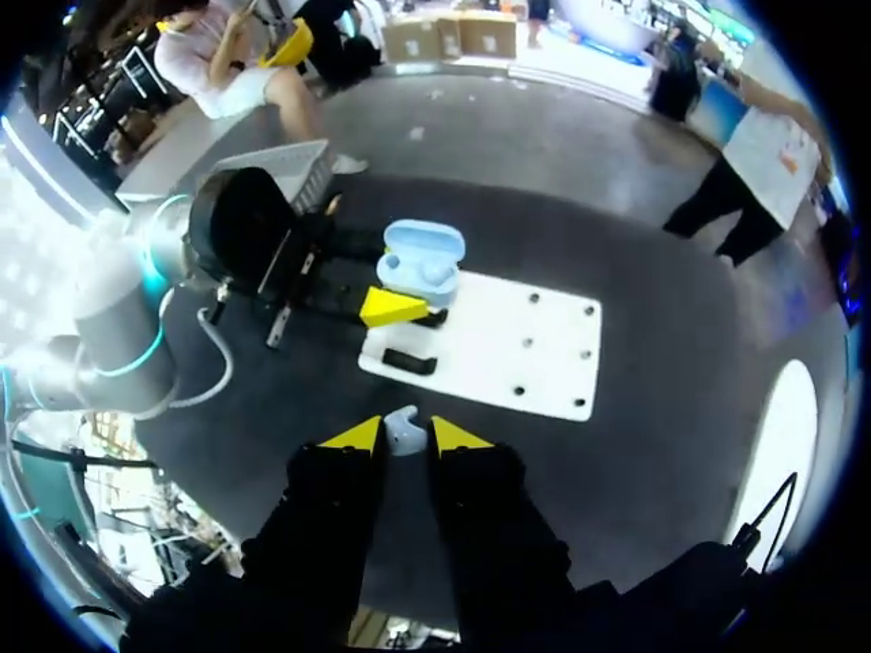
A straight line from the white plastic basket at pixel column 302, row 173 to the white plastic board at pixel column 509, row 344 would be 39.9 centimetres long.
